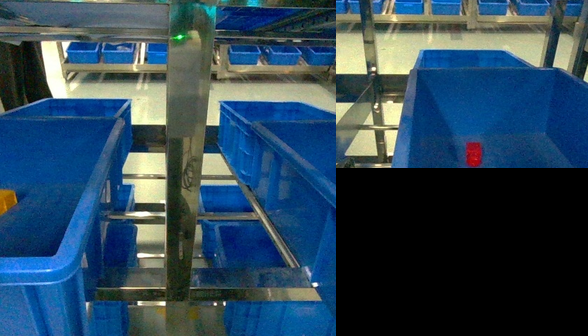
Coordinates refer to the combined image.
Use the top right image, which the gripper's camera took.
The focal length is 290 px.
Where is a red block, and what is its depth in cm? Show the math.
Location: (474, 153)
Opposite edges: (473, 142), (473, 166)
Apparent span = 166 - 142 = 24 px
Actual span ≈ 5.2 cm
Depth = focal length · actual span / apparent span = 290 · 5.2 / 24 = 62.8 cm
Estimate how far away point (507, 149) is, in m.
0.657
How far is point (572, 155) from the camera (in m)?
0.605
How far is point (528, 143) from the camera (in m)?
0.684
